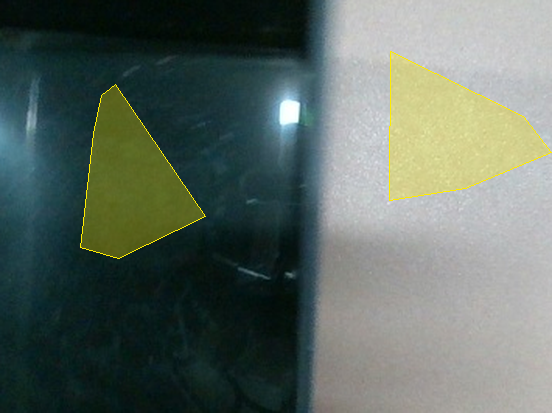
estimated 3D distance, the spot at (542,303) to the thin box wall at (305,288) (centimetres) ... 9.7
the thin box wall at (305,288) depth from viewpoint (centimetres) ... 24.1
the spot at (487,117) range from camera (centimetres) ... 23.4
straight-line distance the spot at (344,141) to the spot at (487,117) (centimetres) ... 5.7
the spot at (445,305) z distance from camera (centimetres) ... 23.7
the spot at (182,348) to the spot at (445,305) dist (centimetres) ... 11.0
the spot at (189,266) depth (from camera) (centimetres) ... 24.9
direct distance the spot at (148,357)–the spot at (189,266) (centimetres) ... 4.3
